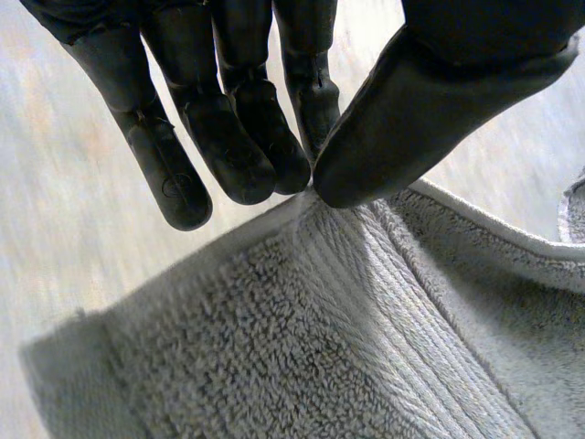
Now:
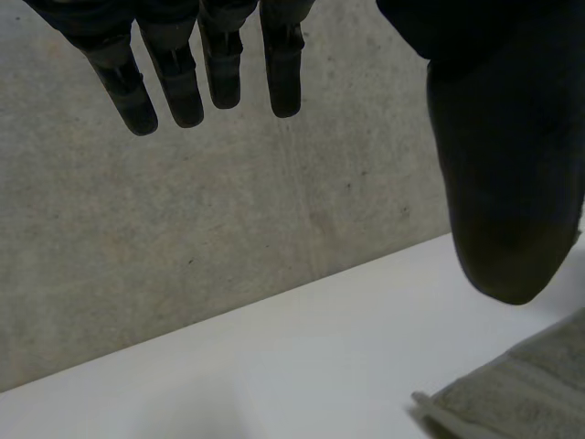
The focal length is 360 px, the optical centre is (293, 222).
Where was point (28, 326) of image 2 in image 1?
out of view
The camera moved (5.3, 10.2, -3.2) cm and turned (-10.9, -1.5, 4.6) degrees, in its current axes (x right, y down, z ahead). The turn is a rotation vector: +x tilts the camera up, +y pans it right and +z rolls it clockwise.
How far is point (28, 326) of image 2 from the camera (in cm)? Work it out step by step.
Match in image 1: out of view, so can't triangulate
Depth by eye: about 52.1 cm
